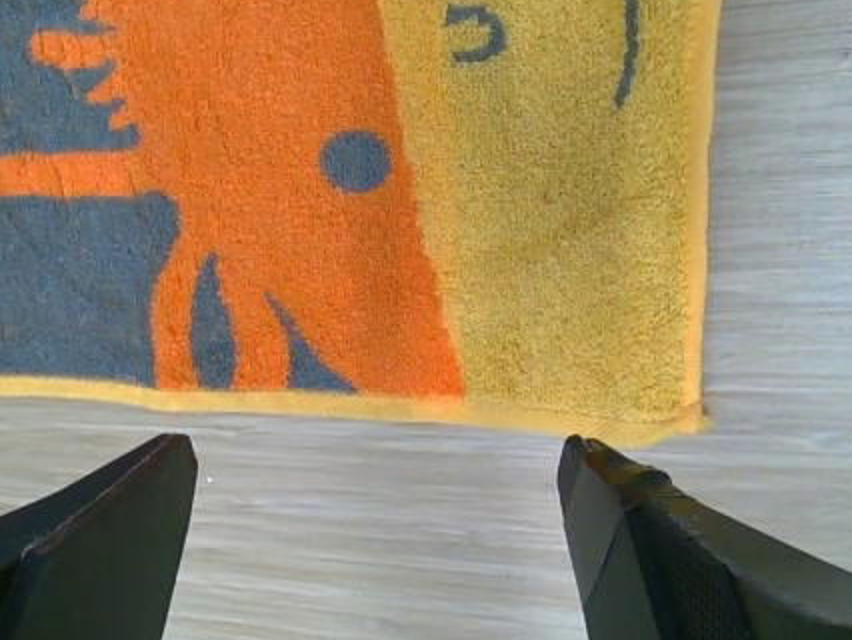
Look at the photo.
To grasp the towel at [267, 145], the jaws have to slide left.
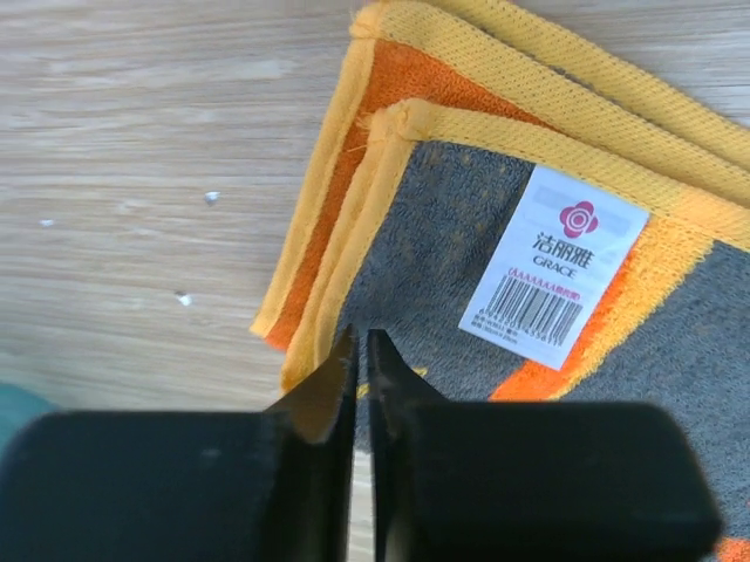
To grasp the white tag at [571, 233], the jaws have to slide right.
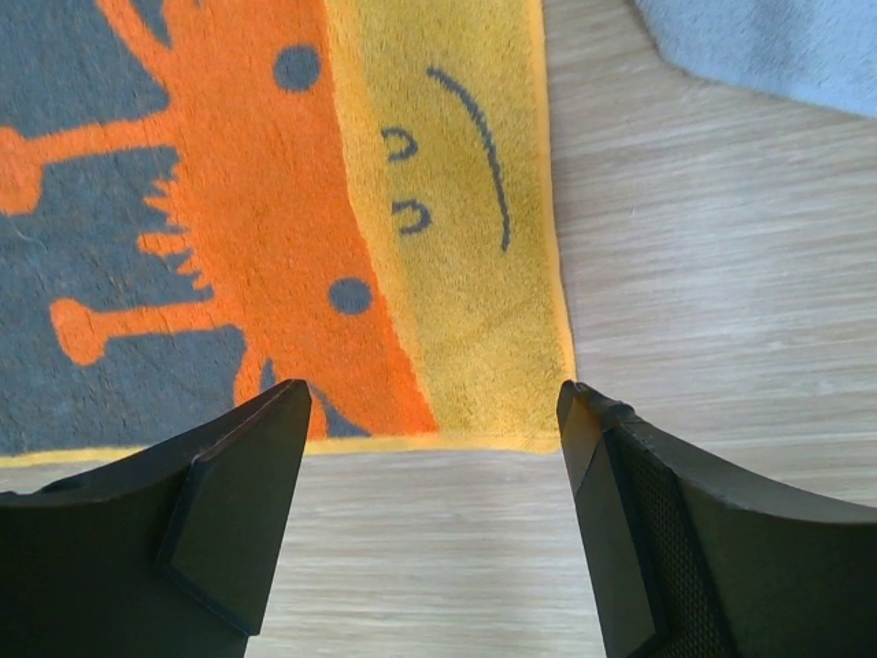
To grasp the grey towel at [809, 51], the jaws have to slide right.
